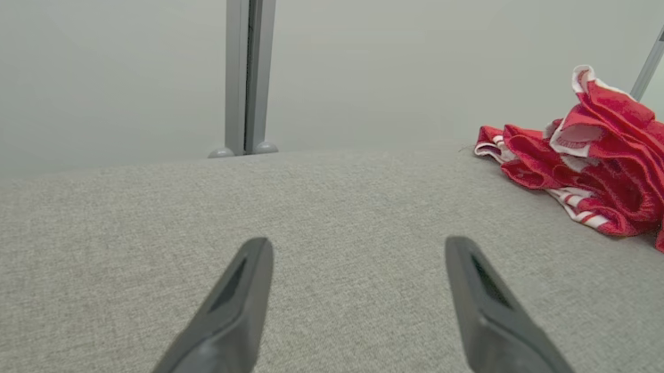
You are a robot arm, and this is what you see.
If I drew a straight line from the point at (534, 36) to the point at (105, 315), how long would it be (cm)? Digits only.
89

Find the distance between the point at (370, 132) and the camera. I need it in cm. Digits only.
79

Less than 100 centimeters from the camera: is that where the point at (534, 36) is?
yes

